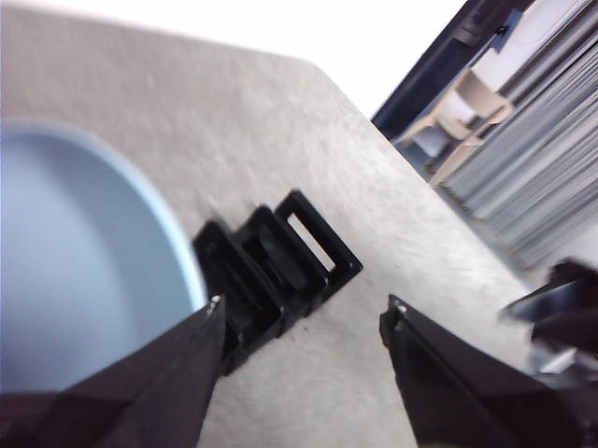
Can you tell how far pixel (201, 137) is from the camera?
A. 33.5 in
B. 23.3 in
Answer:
B. 23.3 in
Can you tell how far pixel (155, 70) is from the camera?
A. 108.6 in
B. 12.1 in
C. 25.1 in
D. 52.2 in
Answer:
C. 25.1 in
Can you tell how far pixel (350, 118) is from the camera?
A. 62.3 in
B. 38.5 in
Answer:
B. 38.5 in
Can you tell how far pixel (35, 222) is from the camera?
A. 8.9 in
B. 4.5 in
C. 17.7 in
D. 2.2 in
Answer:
A. 8.9 in
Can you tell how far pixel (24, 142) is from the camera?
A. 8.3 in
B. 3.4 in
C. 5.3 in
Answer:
A. 8.3 in
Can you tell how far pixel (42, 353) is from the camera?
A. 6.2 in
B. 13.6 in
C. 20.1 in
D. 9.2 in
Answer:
D. 9.2 in
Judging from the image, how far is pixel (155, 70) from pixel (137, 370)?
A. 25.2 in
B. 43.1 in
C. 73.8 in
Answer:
A. 25.2 in
